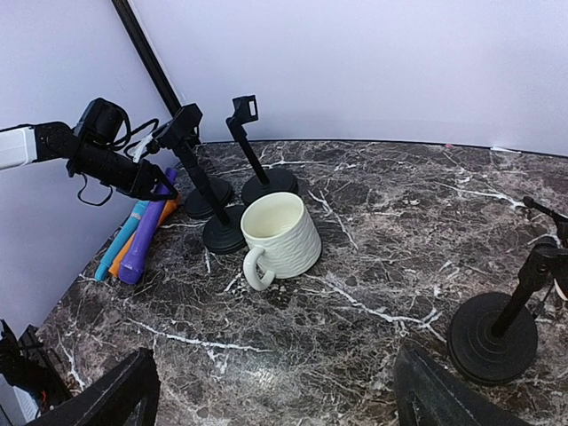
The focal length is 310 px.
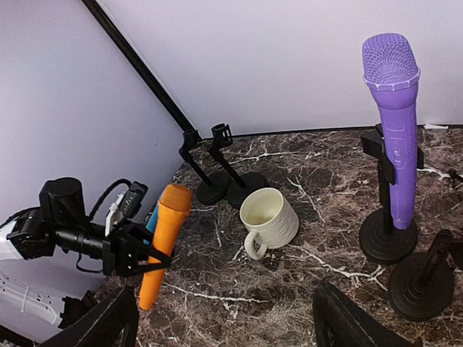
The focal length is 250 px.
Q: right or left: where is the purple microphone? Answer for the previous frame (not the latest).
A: Left
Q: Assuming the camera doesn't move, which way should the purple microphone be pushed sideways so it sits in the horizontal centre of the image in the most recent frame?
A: Left
